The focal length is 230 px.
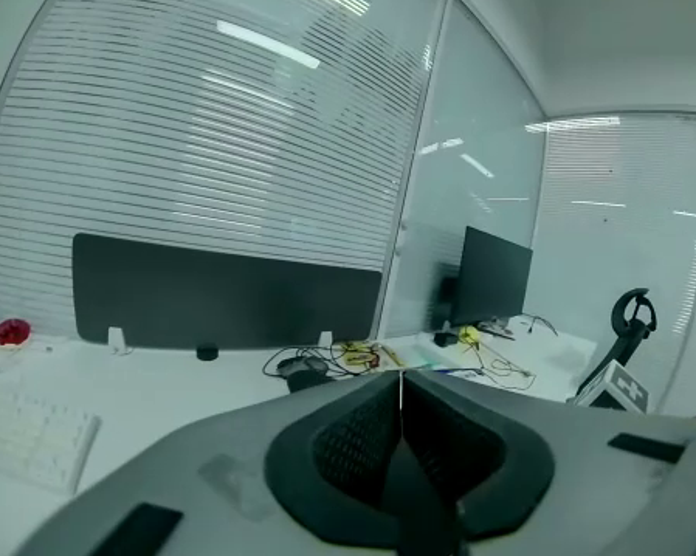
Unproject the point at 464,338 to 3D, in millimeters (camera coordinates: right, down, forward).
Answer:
(455, 251, 850)

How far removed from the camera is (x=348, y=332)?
72.2cm

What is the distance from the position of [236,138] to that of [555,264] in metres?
1.797

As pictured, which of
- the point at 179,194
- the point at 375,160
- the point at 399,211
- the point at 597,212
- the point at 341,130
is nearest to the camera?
the point at 179,194

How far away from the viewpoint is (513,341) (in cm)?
92.3

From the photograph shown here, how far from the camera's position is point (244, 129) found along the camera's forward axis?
0.493 meters

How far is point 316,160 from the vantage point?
59.6cm

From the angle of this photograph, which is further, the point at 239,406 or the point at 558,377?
the point at 558,377

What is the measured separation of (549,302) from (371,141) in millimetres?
1510

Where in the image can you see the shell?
(206, 514)

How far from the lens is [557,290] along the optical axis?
116.7 cm

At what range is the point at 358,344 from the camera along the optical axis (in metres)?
0.732

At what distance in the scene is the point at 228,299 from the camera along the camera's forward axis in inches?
21.31

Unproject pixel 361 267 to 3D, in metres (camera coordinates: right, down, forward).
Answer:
(0.044, -0.034, 0.748)

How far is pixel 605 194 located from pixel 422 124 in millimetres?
1371

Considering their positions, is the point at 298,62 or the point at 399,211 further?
the point at 399,211

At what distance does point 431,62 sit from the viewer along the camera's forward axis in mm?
647

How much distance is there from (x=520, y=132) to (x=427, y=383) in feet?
5.305
